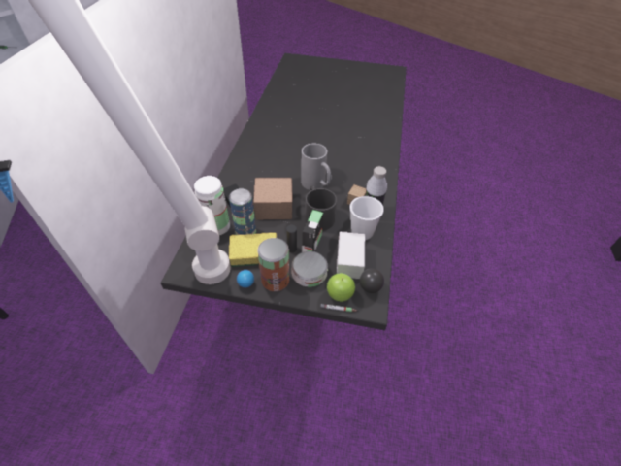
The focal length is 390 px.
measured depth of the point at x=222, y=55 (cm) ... 156.0
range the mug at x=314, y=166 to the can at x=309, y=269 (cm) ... 31.2
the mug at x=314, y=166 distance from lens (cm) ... 107.0
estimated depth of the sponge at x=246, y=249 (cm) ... 94.6
